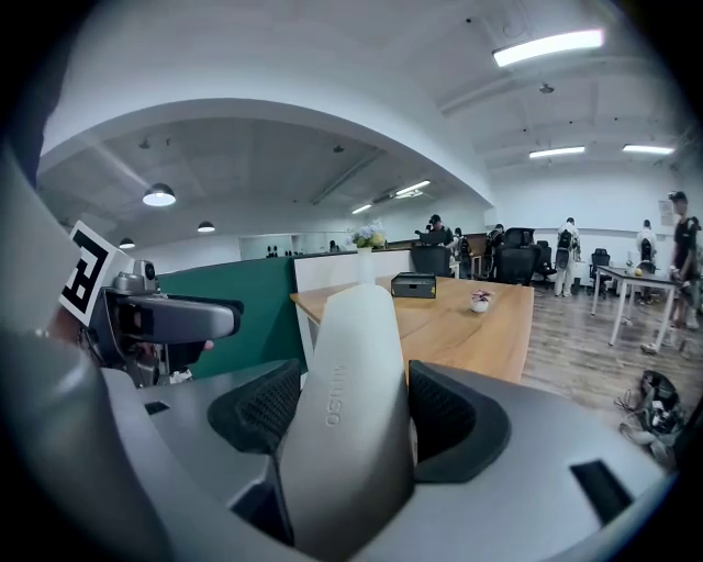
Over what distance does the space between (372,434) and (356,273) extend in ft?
3.686

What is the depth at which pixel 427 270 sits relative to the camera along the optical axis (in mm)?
1494

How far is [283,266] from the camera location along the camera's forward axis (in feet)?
3.078

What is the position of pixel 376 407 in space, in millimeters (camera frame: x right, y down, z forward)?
(10, 59, 65)

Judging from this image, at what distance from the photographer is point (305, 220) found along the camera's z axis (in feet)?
19.319

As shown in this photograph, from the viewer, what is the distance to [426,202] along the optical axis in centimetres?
491.6

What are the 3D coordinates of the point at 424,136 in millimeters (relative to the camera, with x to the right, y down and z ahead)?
(941, -1906, 1695)

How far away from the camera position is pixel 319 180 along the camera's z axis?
178.74 inches

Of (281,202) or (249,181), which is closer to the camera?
(249,181)

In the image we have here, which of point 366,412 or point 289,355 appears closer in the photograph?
point 366,412

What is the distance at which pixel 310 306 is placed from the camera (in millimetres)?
689

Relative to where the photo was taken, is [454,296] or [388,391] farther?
[454,296]

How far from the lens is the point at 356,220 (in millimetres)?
6221

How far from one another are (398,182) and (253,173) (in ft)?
14.057

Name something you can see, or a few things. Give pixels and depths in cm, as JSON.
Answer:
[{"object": "wooden table", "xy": [467, 330], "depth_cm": 38.0}]

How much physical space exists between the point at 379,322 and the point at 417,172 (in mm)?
5411

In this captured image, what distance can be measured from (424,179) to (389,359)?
5.503 m

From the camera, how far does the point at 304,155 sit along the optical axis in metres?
3.182
